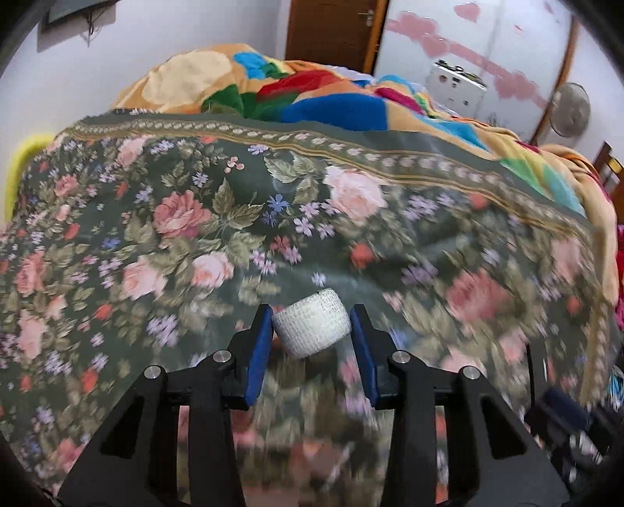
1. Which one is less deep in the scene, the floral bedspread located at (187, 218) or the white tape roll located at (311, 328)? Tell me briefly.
Pretty sure it's the white tape roll.
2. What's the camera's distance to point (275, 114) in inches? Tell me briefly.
Around 11.0 in.
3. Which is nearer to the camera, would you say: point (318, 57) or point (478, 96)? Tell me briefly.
Looks like point (478, 96).
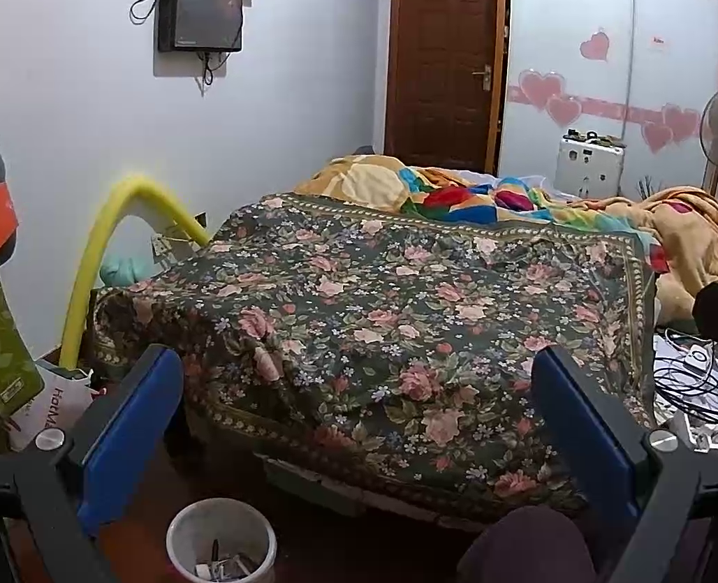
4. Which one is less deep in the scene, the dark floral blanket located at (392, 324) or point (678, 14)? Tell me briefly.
Pretty sure it's the dark floral blanket located at (392, 324).
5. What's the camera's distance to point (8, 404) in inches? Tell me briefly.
Around 22.7 in.
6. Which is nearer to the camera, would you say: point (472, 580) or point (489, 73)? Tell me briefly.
Looks like point (472, 580).
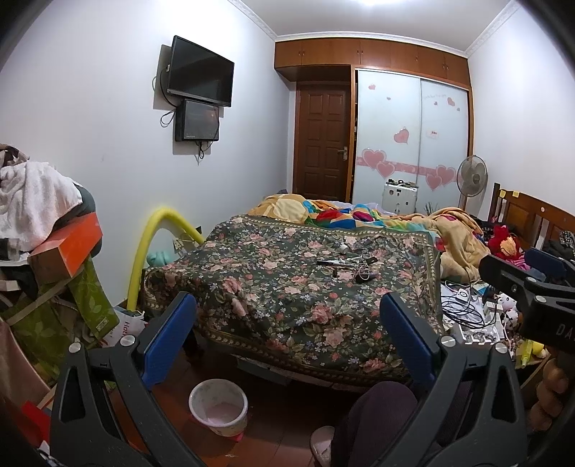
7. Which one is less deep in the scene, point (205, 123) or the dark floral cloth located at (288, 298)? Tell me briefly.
Pretty sure it's the dark floral cloth located at (288, 298).
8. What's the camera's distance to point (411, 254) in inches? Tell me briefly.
Around 31.9 in.
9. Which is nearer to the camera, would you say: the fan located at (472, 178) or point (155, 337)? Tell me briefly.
Looks like point (155, 337).
